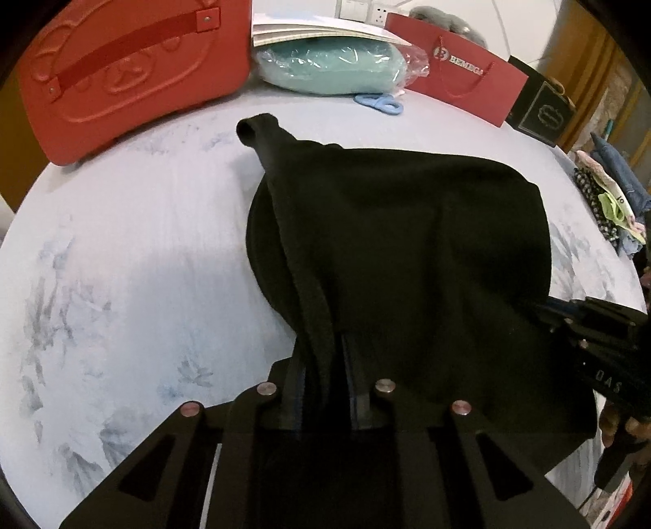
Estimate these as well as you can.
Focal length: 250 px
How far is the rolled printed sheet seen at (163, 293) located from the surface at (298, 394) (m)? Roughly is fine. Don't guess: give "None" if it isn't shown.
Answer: None
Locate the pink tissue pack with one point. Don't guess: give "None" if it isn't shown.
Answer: None
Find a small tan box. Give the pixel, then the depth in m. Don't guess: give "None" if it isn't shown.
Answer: None
